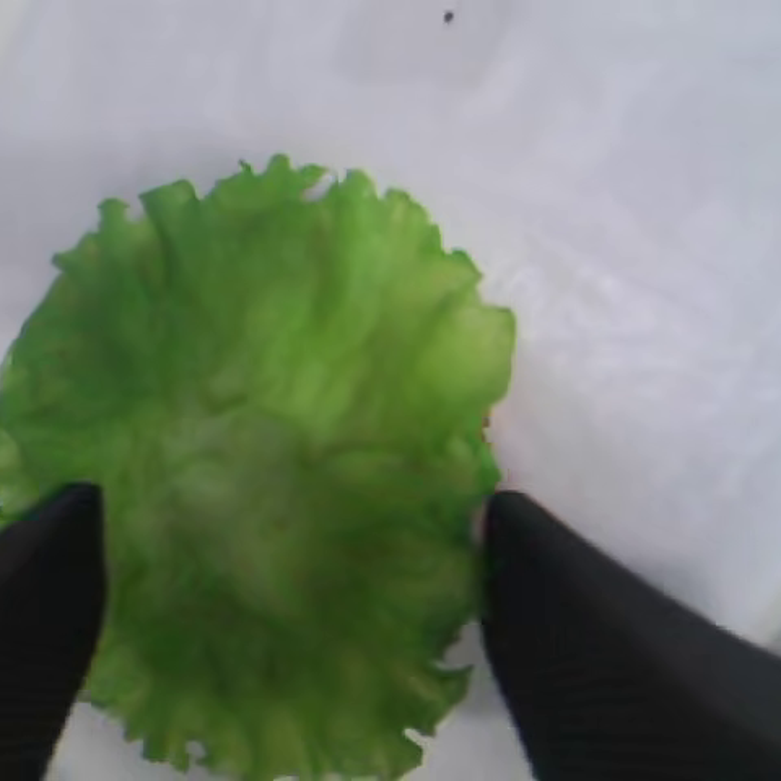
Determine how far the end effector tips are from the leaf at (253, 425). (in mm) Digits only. 34
